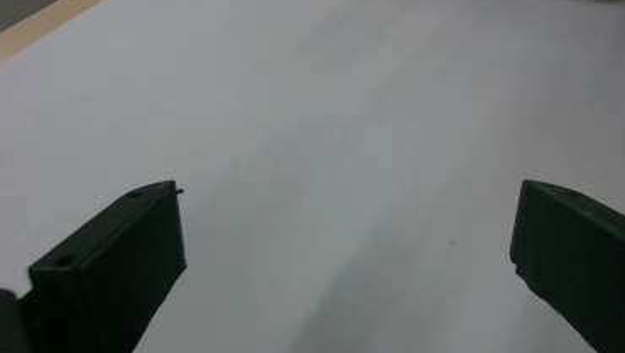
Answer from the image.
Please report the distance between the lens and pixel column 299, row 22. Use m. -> 0.285
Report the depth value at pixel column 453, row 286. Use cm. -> 15.8
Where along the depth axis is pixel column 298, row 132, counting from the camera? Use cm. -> 21.8
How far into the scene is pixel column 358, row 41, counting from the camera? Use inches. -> 10.4
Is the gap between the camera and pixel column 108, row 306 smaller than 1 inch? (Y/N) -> N.
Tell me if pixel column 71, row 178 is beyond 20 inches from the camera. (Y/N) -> N.
